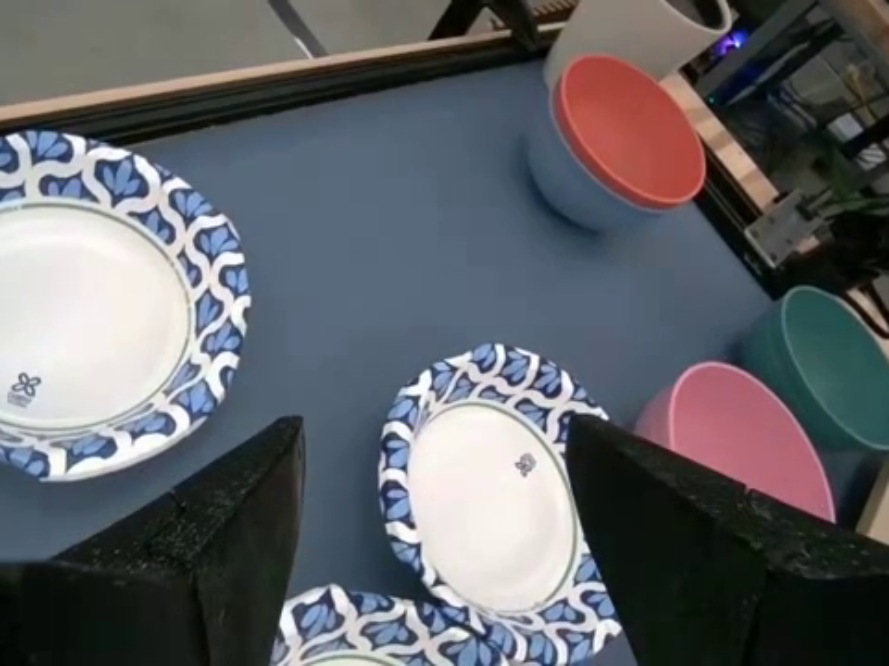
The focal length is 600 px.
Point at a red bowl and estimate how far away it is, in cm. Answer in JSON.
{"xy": [626, 130], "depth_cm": 56.0}
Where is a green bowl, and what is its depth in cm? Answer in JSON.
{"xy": [812, 352], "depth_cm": 56.5}
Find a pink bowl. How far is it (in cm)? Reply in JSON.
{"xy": [717, 417], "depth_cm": 46.0}
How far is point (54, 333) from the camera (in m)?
0.312
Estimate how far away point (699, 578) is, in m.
0.069
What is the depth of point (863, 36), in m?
1.754
